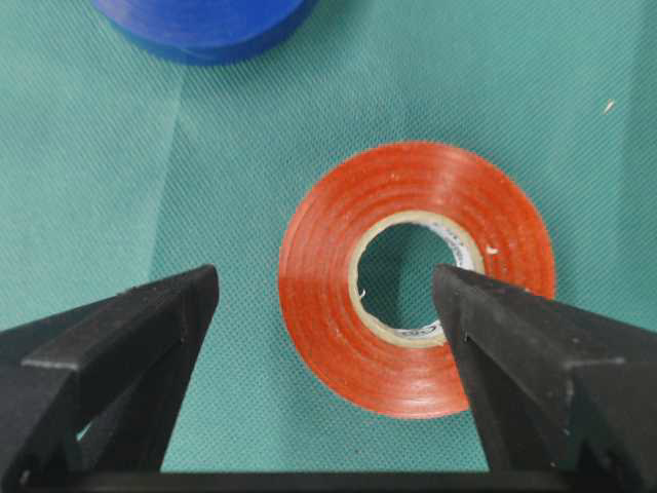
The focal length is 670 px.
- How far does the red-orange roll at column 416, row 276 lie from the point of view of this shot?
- Close to 19.6 cm.
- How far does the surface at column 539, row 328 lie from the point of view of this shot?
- Close to 10.1 cm.
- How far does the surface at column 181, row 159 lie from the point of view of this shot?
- Close to 19.5 cm.
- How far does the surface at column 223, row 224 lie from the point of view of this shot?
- Close to 19.4 cm.
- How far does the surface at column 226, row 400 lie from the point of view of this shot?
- Close to 19.3 cm.
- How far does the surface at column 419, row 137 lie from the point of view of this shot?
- Close to 19.7 cm.
